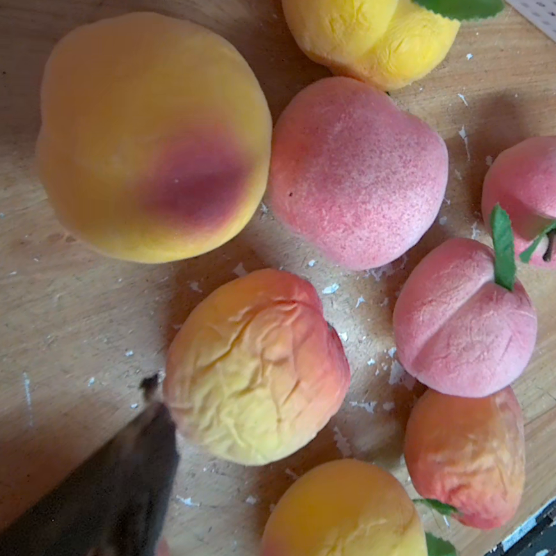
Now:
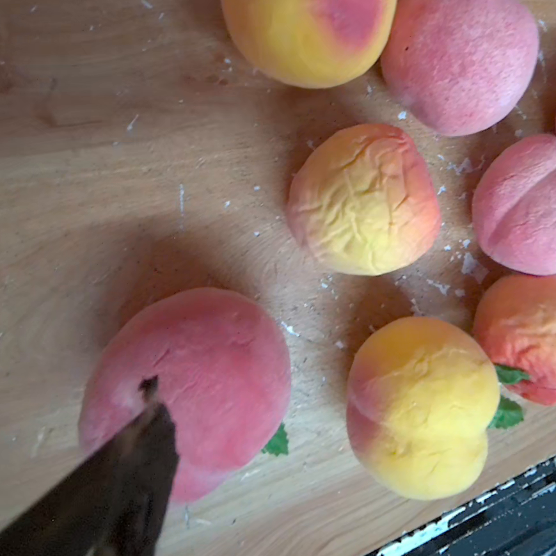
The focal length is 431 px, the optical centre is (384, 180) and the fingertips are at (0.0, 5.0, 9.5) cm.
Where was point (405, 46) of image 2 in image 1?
[288, 191]
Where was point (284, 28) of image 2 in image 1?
[112, 225]
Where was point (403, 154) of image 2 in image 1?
[293, 325]
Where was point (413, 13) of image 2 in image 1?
[294, 154]
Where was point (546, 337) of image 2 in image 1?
[477, 474]
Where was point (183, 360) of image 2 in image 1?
out of view
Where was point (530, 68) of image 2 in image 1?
[439, 195]
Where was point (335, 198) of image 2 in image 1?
[208, 400]
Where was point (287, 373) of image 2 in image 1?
out of view
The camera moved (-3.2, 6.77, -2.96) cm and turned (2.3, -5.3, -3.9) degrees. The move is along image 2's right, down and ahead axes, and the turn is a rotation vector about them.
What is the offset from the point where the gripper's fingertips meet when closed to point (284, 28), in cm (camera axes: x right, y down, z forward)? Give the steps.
Match in image 1: (112, 225)
Lens distortion: small
Corrected for the turn = (112, 225) rotated by (-2.3, 5.3, 3.9) degrees = (161, 223)
Disparity in y = 223 − 28 = 195 px
Pixels from centre = 223 − 180 = 43 px
Depth = (focal length × move down − pixels from centre × move ahead) / disparity = (431 × 6.77 − 43 × (-2.96)) / 195 = (2917.87 − (-127.28)) / 195 = 3045.15 / 195 = 15.6 cm
Right of the camera ≈ -3.6 cm
Down from the camera ≈ -5.2 cm
From the fingertips = (right, down, depth) − fingertips = (-3.6, -5.2, 15.6) − (0.0, 5.0, 9.5) = (-3.6, -10.2, 6.1) cm
If I closed now, would that point be between the fingertips? no
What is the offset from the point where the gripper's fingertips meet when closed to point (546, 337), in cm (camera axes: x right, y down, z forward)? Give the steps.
Match in image 1: (477, 474)
Lens distortion: small
Corrected for the turn = (477, 474) rotated by (-2.3, 5.3, 3.9) degrees = (501, 515)
Disparity in y = 515 − 337 = 178 px
Pixels from centre = 515 − 180 = 335 px
Depth = (focal length × move down − pixels from centre × move ahead) / disparity = (431 × 6.77 − 335 × (-2.96)) / 178 = (2917.87 − (-991.6)) / 178 = 3909.47 / 178 = 22.0 cm
Right of the camera ≈ 8.3 cm
Down from the camera ≈ 7.5 cm
From the fingertips = (right, down, depth) − fingertips = (8.3, 7.5, 22.0) − (0.0, 5.0, 9.5) = (8.3, 2.5, 12.5) cm
If I closed now, would that point be between the fingertips? no
